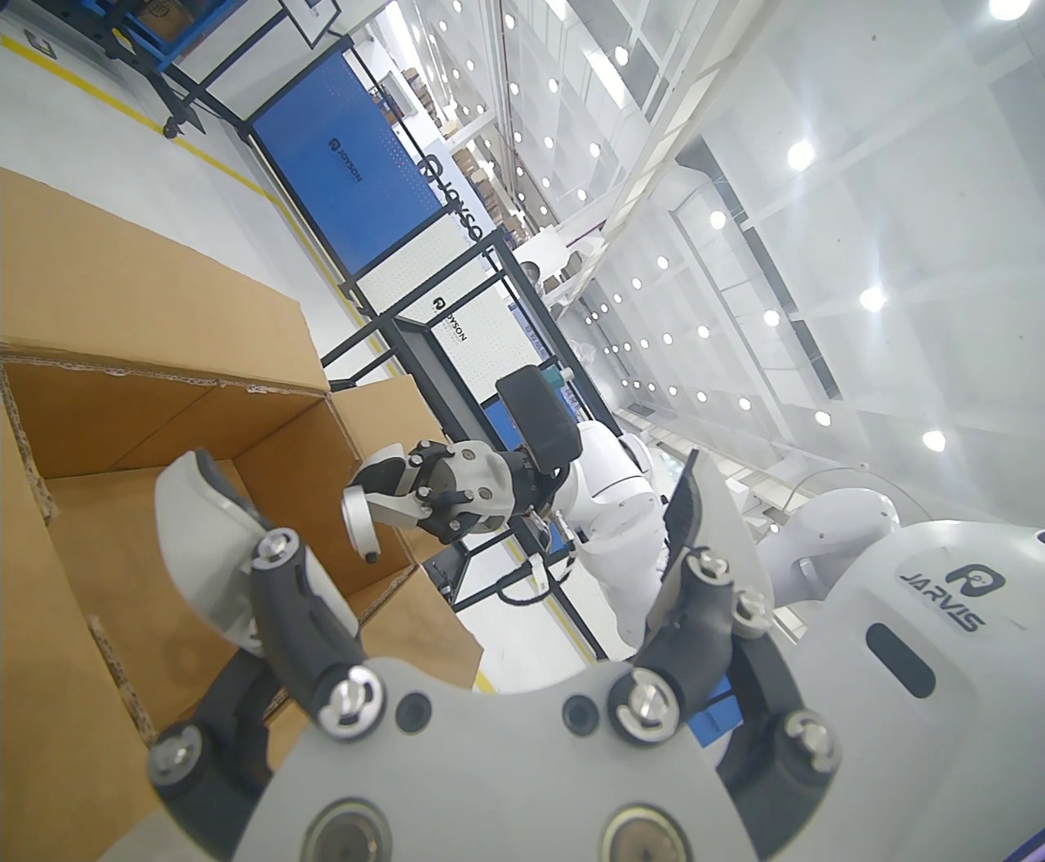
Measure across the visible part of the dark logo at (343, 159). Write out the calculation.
Physical size ≈ 38.9 cm
Endpoints: (330, 139), (358, 182)
Apparent size = √((358 − 330)² + (182 − 139)²) = 51 px
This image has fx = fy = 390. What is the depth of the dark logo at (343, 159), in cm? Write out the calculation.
Distance = focal length × physical size ÷ apparent size = 390 × 38.9 ÷ 51 = 297.5 cm
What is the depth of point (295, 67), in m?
2.64
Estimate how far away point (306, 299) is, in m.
2.37
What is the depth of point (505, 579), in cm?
108.8
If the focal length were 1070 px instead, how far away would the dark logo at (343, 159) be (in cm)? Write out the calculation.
Distance = focal length × physical size ÷ apparent size = 1070 × 38.9 ÷ 51 = 816.1 cm
